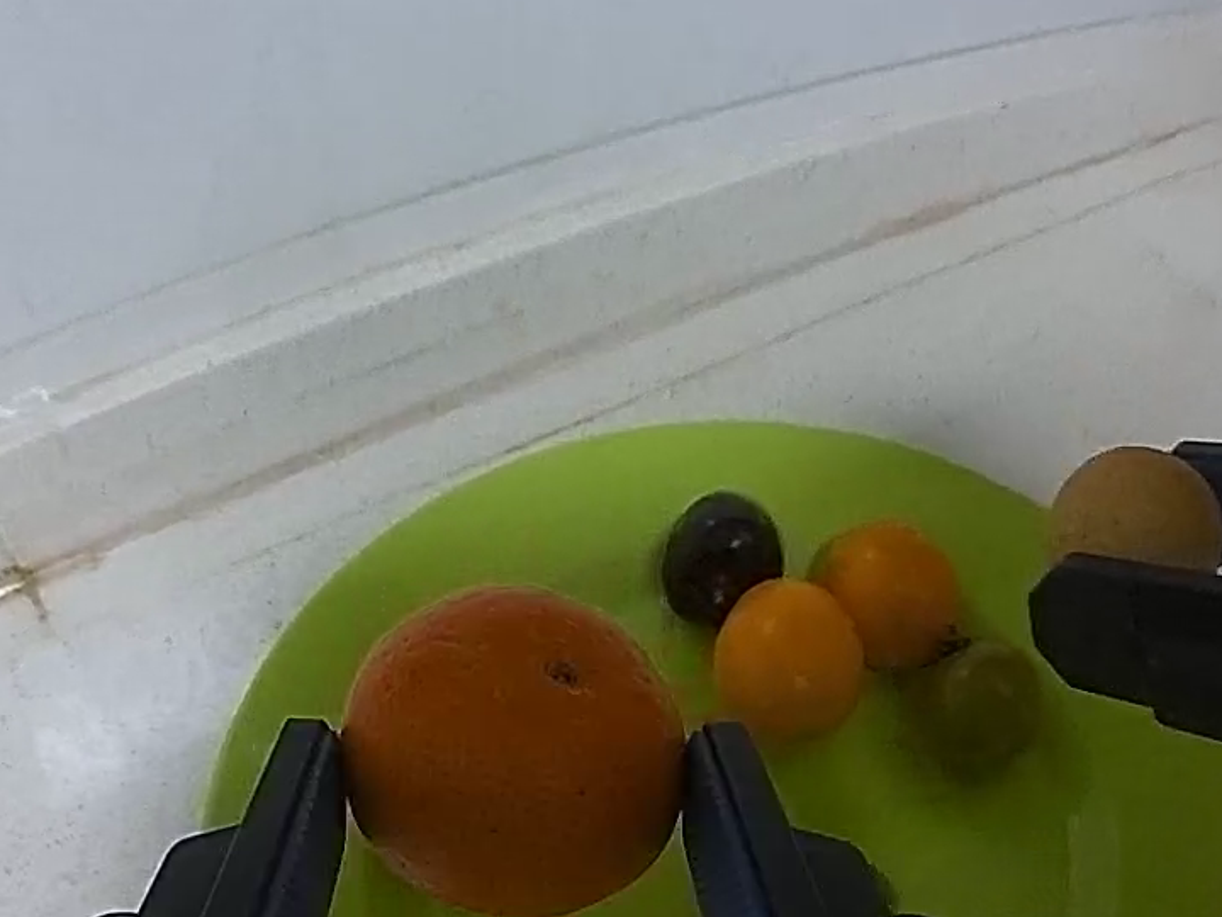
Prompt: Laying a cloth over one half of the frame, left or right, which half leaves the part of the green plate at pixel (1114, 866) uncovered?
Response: left

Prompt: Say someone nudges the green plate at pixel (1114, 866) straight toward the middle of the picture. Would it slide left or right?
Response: left

